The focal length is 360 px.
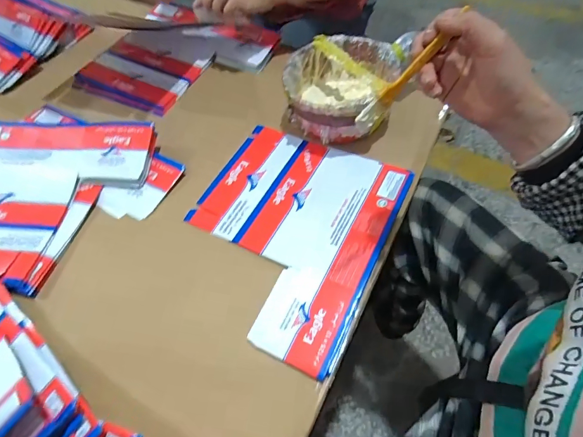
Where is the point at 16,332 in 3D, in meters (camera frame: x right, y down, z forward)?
(-0.334, 0.139, 0.446)

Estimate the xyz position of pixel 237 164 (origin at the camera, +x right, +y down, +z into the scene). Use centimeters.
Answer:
(-9.4, -9.3, 63.0)

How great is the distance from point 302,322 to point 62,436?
274 millimetres

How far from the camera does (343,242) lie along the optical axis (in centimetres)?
52.4

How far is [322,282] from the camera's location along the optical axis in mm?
494

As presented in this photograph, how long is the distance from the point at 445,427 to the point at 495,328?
13.8 centimetres

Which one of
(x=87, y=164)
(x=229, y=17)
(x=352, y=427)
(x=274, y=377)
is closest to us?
(x=274, y=377)

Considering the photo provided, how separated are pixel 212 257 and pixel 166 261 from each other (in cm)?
7.1

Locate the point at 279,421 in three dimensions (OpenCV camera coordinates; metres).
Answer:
(-0.013, 0.234, 0.418)

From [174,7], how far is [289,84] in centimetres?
47.7

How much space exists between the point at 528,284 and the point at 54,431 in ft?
1.903

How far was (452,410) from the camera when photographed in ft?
1.478

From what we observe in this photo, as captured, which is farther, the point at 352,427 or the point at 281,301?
the point at 352,427

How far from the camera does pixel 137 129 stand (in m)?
0.621

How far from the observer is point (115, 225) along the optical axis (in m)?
0.580

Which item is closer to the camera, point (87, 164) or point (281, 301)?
point (281, 301)

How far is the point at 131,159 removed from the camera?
60.6cm

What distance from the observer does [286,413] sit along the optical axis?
0.422 m

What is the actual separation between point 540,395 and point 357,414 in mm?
939

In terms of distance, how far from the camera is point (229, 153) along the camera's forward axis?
66.0 centimetres

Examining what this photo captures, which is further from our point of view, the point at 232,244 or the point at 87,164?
the point at 87,164

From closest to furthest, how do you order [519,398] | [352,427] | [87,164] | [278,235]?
[519,398] < [278,235] < [87,164] < [352,427]

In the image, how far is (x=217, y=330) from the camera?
494 mm
